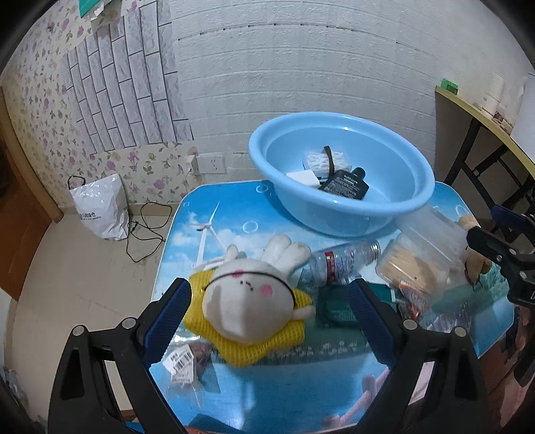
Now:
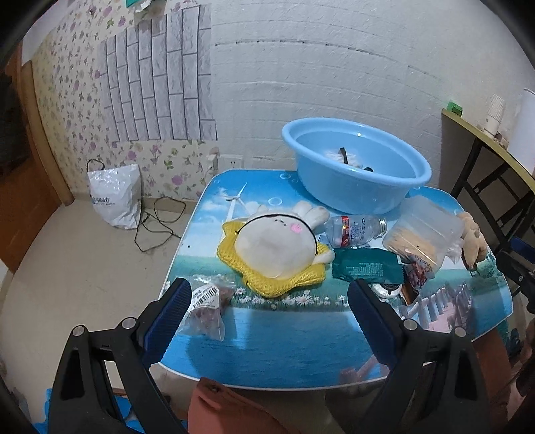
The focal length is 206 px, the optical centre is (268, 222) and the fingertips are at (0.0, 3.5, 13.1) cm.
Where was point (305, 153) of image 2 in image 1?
[276, 180]
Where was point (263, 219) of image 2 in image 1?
[228, 279]
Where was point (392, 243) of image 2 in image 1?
[387, 270]
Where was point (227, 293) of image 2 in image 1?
[205, 350]
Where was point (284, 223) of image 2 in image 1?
[251, 286]
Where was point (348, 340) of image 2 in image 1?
[332, 389]
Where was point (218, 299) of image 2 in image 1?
[194, 367]
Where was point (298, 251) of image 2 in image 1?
[271, 317]
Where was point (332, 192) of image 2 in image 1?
[314, 216]
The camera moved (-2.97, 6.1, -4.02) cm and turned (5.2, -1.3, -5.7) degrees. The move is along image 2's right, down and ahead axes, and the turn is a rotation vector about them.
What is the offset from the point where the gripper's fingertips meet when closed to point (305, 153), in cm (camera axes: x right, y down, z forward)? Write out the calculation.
Same point in image 1: (276, 180)
Lens distortion: too large to triangulate
Estimated depth ≈ 23.2 cm
Right of the camera ≈ 4.4 cm
Down from the camera ≈ -8.3 cm
Offset = (right, down, depth) - fingertips = (4.4, -8.3, 23.2) - (0.0, 3.5, 13.1) = (4.4, -11.8, 10.1) cm
Between the fingers? no
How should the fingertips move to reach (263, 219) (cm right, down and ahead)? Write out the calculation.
Same point in image 1: (228, 279)
Lens distortion: small
Without the rotation = (228, 279) rotated by (-5.2, 1.3, 5.7) degrees = (225, 295)
Parallax in y = 295 - 219 = 76 px
Pixels from centre = 295 - 222 = 73 px
Depth = (focal length × move down - pixels from centre × move ahead) / parallax = (206 × 6.1 - 73 × (-4.02)) / 76 = (1256.6 - (-293.46)) / 76 = 1550.06 / 76 = 20.4 cm
Right of the camera = (x - centre x) × depth / focal length = (263 - 268) × 20.4 / 206 = -0.5 cm
Down from the camera = (y - centre y) × depth / focal length = (219 - 222) × 20.4 / 206 = -0.3 cm
Offset = (right, down, depth) - fingertips = (-0.5, -0.3, 20.4) - (0.0, 3.5, 13.1) = (-0.5, -3.8, 7.3) cm
Between the fingers? no
